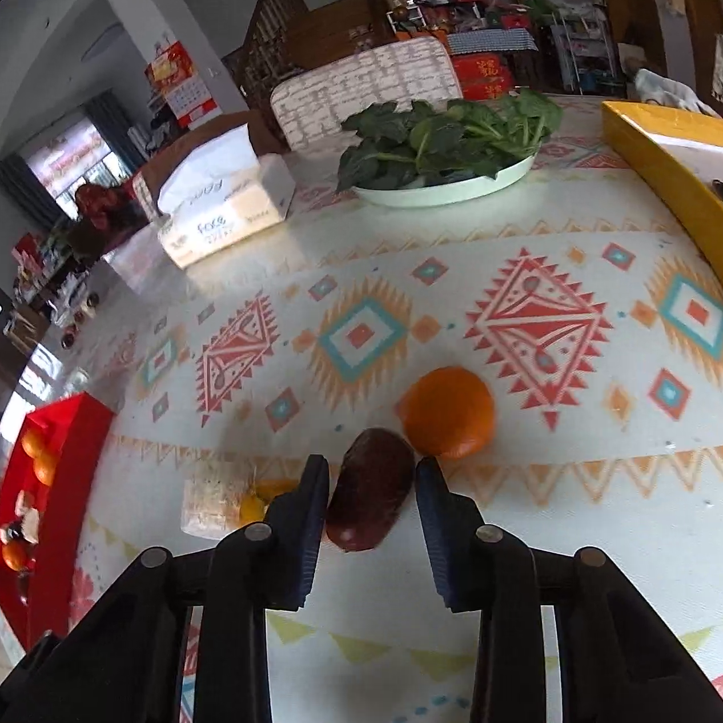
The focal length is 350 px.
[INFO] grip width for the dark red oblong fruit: 2.3 cm
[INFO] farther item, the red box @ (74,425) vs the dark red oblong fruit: the red box
